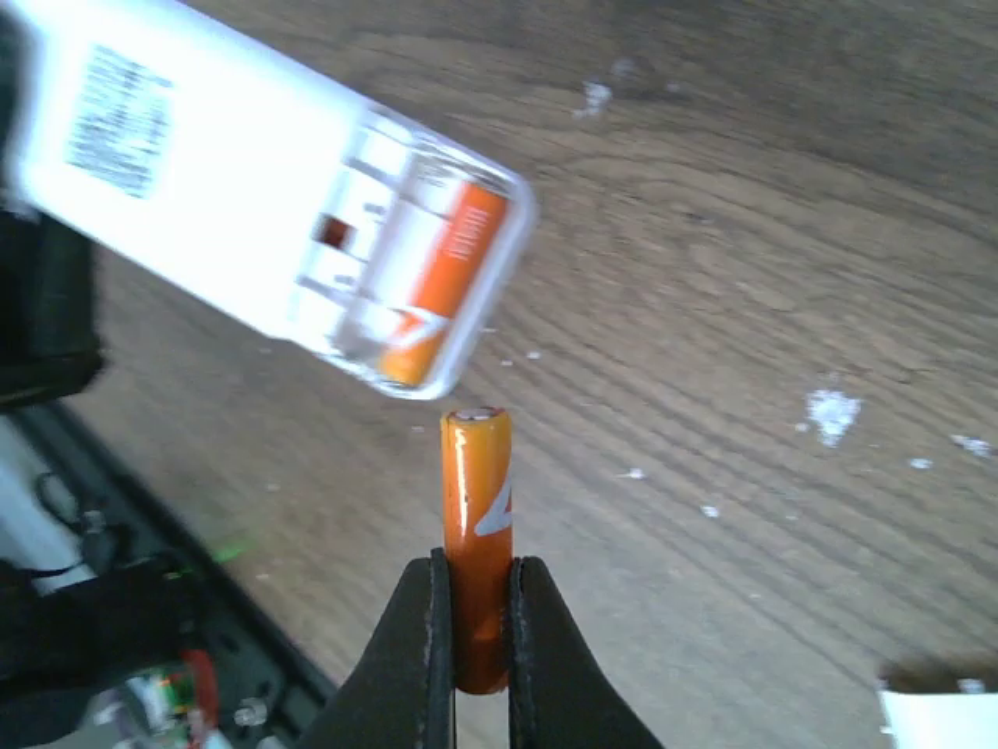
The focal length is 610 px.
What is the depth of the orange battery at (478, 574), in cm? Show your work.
Physical span ≈ 4.1 cm
Edges: (476, 409), (480, 693)
Apparent span = sqrt((480 - 476)^2 + (693 - 409)^2) = 284 px
Distance from the camera = focal length * physical span / apparent span = 610 * 4.1 / 284 = 8.8 cm
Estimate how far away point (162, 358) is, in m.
0.396
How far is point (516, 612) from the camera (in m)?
0.074
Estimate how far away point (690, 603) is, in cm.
24.7
